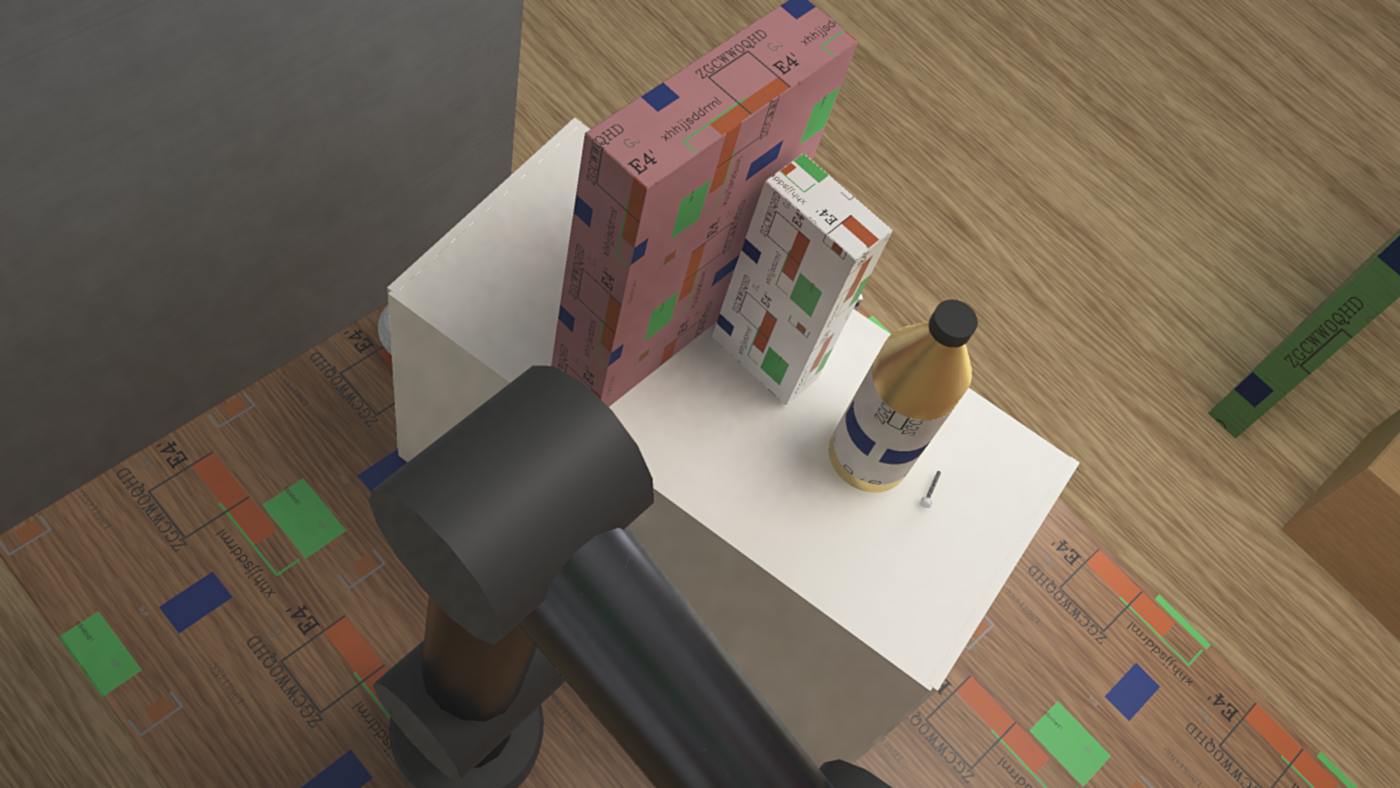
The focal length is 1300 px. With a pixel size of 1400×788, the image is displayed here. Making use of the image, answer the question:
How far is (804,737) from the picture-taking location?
1.164m

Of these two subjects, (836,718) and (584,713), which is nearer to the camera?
(836,718)

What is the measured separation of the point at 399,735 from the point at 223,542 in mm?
259

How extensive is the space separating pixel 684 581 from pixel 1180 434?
1418 mm

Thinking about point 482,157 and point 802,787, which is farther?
point 482,157

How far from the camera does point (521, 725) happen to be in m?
1.145

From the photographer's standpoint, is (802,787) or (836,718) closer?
(802,787)

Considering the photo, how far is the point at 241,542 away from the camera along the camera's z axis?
1.218 meters

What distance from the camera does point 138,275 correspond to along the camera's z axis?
1.547 metres

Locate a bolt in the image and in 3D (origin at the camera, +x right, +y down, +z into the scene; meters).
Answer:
(927,500), at (0.178, 0.083, 1.018)

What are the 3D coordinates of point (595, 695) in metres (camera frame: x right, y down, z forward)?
(-0.055, 0.160, 0.690)

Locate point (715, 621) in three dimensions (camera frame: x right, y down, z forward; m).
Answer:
(0.013, 0.193, 1.102)

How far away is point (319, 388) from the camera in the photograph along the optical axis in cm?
130.8

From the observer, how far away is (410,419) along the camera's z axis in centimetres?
120.0

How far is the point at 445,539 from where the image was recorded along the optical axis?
62.2cm

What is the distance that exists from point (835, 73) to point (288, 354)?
1274mm

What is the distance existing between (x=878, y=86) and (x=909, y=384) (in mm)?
1719

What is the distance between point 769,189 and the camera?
89.4cm

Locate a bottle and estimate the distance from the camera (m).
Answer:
[904, 399], 0.903 m
